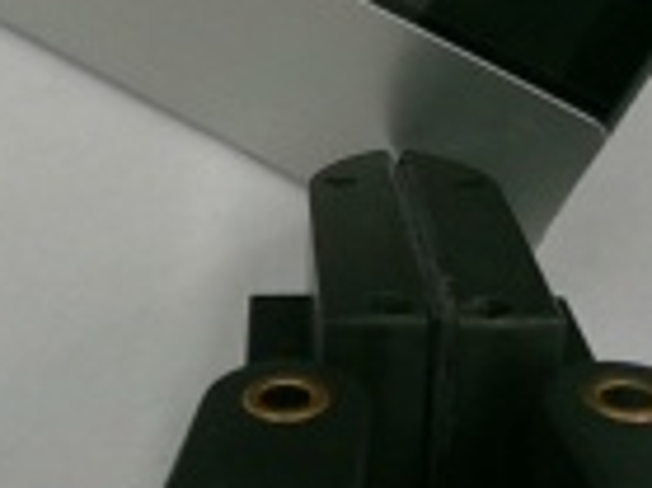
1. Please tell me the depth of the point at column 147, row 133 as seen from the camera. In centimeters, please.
12.0
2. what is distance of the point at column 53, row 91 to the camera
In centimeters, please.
12.1
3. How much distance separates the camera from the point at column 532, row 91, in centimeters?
9.0
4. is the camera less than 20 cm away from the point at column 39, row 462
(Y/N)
Y
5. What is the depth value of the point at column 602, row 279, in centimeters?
11.8
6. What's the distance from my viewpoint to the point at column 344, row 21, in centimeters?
9.4
